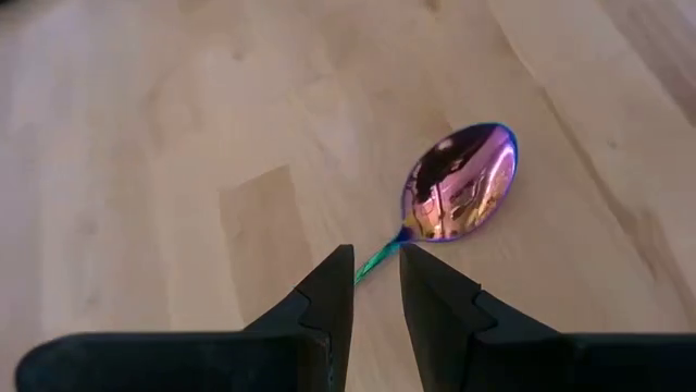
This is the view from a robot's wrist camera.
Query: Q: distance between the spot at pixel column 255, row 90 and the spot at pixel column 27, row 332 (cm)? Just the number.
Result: 21.7
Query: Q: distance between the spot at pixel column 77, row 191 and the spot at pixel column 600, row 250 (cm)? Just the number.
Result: 32.3
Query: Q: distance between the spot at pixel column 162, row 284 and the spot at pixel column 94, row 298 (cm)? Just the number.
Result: 5.3
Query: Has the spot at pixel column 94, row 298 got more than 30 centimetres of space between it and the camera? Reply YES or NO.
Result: NO
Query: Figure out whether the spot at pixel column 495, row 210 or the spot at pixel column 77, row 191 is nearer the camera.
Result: spot at pixel column 495, row 210
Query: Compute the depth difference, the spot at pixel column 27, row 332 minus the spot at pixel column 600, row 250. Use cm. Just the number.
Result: 7.7
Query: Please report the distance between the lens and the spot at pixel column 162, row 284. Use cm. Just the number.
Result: 20.9
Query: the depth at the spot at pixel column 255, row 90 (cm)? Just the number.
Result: 23.1
